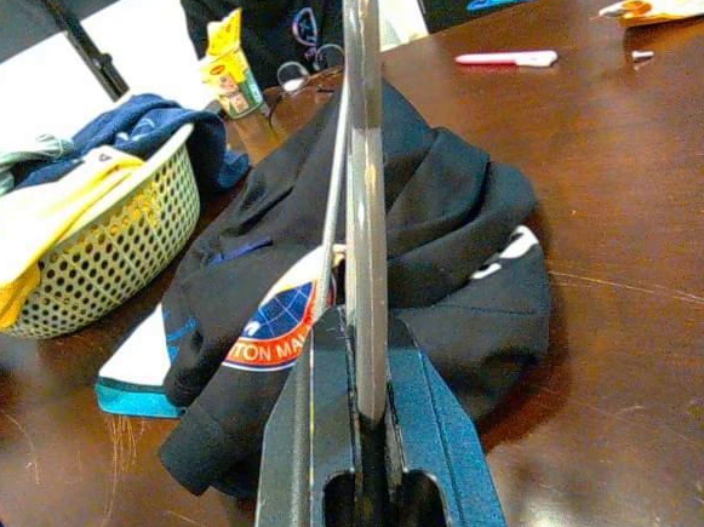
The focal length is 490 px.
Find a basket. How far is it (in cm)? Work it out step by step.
Location: (115, 250)
Endpoints: (22, 336), (193, 178)
Size in pixels = sqrt((193 - 22)**2 + (336 - 178)**2) = 233 px
Physical size ~ 19.3 cm
Depth = focal length * physical size / size in pixels = 490 * 19.3 / 233 = 40.6 cm
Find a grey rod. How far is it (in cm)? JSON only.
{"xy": [362, 238], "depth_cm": 7.0}
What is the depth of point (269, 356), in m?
0.183
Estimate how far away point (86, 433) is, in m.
0.295
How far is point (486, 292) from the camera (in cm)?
20.0
